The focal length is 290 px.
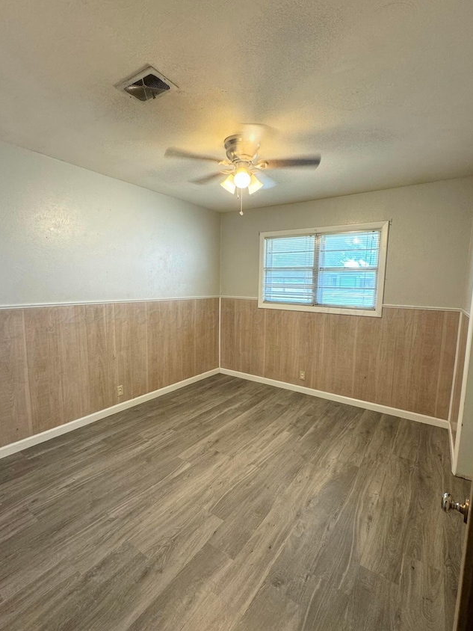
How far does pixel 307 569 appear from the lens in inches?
59.0

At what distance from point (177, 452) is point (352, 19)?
2.88 meters

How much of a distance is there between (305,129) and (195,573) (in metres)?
2.69

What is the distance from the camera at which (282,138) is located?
2.09m

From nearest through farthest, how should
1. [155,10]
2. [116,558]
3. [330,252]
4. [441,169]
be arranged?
[155,10] < [116,558] < [441,169] < [330,252]

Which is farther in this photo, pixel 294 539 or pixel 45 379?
pixel 45 379

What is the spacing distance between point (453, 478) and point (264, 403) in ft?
6.25

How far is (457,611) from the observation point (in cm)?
67

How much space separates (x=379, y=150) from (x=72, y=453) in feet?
11.6

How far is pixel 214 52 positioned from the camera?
1312 mm

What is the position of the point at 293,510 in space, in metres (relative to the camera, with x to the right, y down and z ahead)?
(0.37, 1.28, 1.90)

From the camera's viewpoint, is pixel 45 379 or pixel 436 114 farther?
pixel 45 379

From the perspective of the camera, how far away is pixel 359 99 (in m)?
1.61

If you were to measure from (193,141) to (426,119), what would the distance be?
5.02 ft

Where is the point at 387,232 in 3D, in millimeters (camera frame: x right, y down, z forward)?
(1675, -915, 3221)

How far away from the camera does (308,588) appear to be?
140cm

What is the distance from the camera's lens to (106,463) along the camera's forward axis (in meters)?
2.36

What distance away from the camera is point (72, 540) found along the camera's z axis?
1.64m

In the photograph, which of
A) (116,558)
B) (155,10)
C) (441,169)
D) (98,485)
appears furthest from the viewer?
(441,169)

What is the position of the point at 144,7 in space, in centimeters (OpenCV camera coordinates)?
(-35, -116, 110)

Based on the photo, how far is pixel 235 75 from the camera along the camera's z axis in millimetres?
1457

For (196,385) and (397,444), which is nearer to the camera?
(397,444)

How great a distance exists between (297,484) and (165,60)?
2685 millimetres
